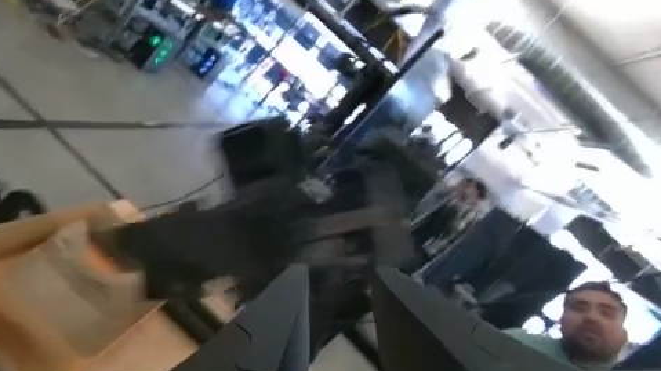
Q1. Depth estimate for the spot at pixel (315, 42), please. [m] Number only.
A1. 4.90

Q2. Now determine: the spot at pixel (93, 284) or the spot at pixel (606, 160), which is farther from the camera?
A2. spot at pixel (606, 160)

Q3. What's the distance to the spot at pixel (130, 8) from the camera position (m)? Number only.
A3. 4.40

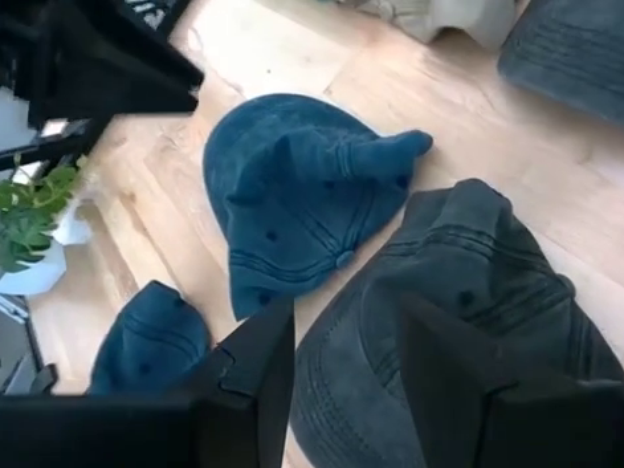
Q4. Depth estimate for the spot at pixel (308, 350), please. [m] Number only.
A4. 0.30

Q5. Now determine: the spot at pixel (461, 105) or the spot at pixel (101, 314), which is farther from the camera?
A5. spot at pixel (101, 314)

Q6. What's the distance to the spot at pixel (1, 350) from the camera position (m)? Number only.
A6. 2.35

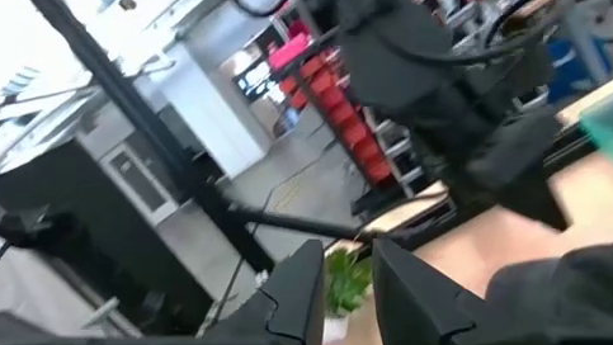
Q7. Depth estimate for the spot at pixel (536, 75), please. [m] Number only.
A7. 0.31

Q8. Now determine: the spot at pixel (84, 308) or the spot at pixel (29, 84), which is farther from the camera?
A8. spot at pixel (29, 84)

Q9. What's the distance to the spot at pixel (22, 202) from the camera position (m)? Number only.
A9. 2.27

